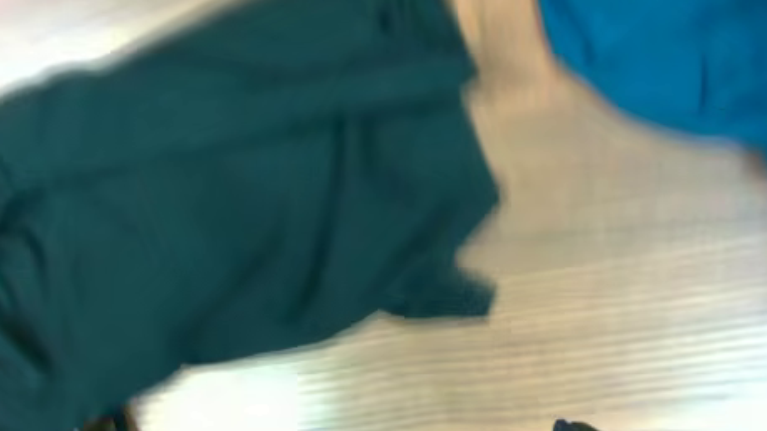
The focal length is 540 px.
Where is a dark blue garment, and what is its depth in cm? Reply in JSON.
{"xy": [724, 37], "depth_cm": 33.0}
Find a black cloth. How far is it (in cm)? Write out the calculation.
Position in the image: (214, 196)
Endpoints: (117, 63), (227, 357)
Size in the image = √((227 − 117)² + (357 − 63)²) = 314 px
Real size ≈ 26.4 cm
Distance from the camera = focal length × real size / size in the image = 540 × 26.4 / 314 = 45.4 cm
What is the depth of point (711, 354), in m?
0.36
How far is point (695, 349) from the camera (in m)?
0.36
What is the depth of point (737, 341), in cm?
35.8
